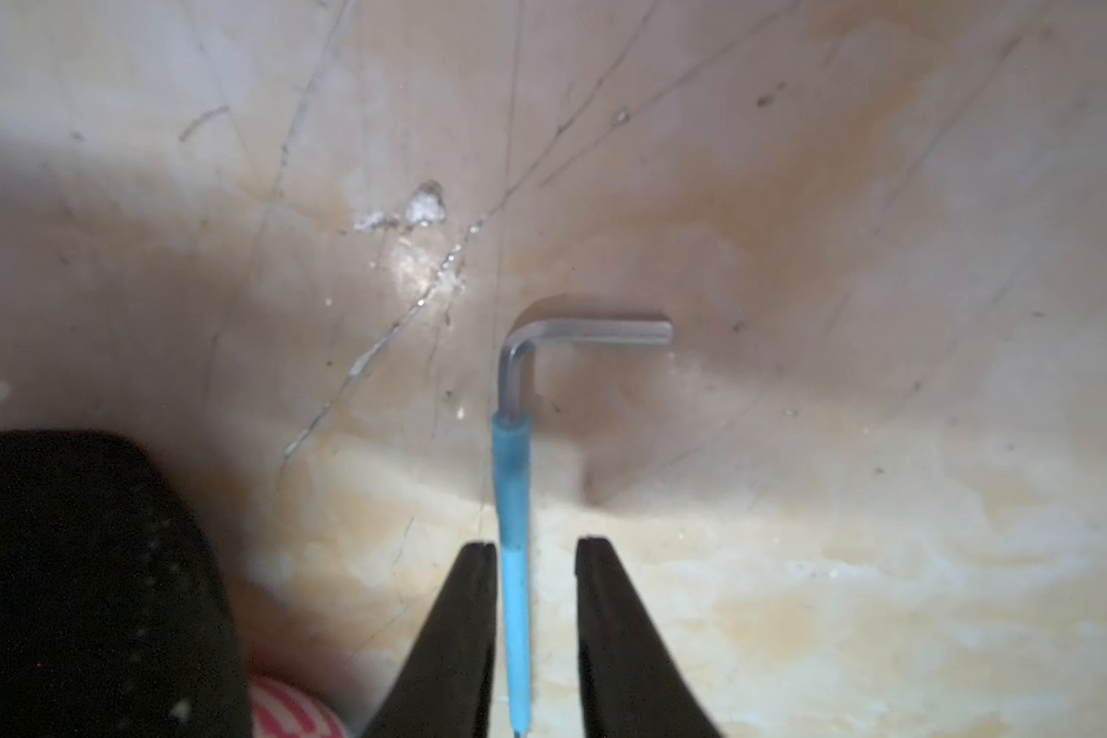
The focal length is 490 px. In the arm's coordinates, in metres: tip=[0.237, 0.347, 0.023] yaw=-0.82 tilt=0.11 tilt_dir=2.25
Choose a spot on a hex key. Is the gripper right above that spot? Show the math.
Hex key: at (509, 470)
Where the gripper would land: (537, 520)
Offset right in the picture ≈ -0.006 m
Offset up in the picture ≈ 0.017 m
Picture right, in the arm's axes = (cos(yaw), sin(yaw)) = (cos(-0.82), sin(-0.82)) = (0.682, -0.731)
Picture up, in the arm's axes = (-sin(yaw), cos(yaw)) = (0.731, 0.682)
Move = offset right × picture right + offset up × picture up = -0.006 × (0.682, -0.731) + 0.017 × (0.731, 0.682) = (0.008, 0.016) m
Goal = tip + move = (0.237, 0.347) + (0.008, 0.016) = (0.245, 0.363) m
Length of the move = √(0.008² + 0.016²) = 0.018 m
Lined up (within 0.02 m)? 0.018 < 0.02, so yes
